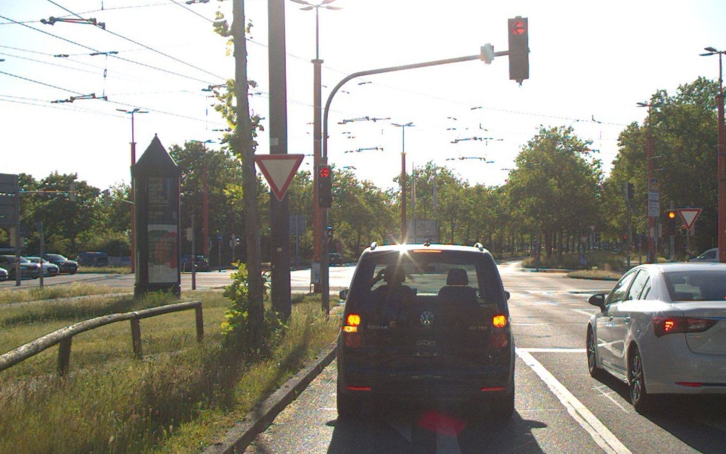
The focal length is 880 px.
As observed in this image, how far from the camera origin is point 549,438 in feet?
24.9

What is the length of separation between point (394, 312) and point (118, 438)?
9.02 ft

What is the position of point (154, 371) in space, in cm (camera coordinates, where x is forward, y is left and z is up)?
(898, 207, -137)

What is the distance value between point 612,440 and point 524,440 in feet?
2.44

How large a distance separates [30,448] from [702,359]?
565 cm

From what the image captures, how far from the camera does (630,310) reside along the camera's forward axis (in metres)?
9.32

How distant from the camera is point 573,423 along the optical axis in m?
7.95

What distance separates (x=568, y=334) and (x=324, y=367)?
24.4ft

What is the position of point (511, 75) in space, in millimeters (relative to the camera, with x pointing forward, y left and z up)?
(16791, -2845, 2771)

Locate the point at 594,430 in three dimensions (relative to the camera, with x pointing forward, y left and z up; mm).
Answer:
(7705, -2059, -1732)

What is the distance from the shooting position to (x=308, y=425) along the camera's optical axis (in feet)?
26.3

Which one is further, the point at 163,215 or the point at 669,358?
the point at 163,215

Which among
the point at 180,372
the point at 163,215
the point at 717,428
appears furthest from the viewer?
the point at 163,215

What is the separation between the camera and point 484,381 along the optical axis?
25.6ft

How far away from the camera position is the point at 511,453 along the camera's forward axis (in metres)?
7.59

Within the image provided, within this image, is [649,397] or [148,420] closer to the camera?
[148,420]

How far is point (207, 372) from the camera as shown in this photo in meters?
9.35

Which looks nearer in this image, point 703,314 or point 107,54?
point 703,314

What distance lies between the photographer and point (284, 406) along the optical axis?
341 inches

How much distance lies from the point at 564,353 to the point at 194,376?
680 cm

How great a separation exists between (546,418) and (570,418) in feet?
0.78

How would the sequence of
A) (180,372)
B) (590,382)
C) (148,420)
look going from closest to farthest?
(148,420)
(180,372)
(590,382)

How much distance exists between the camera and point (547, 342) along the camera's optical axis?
15875 mm
